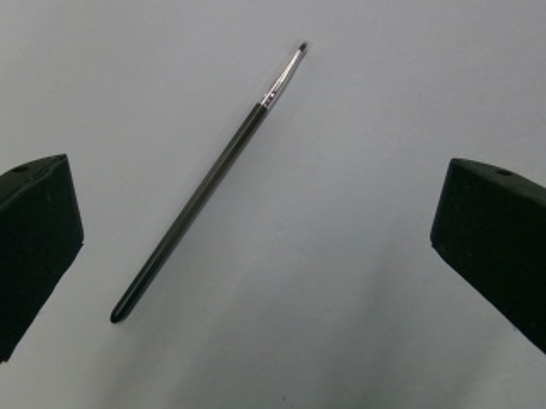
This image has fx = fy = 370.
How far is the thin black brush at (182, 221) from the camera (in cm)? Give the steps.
Actual size: about 14.9 cm
Endpoints: (113, 322), (306, 43)
Size in the image = sqrt((306 - 113)^2 + (322 - 43)^2) = 339 px
Distance from the camera = focal length * actual size / size in the image = 370 * 14.9 / 339 = 16.3 cm
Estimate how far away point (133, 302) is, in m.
0.158
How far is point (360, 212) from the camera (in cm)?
15.9
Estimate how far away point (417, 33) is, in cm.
16.6
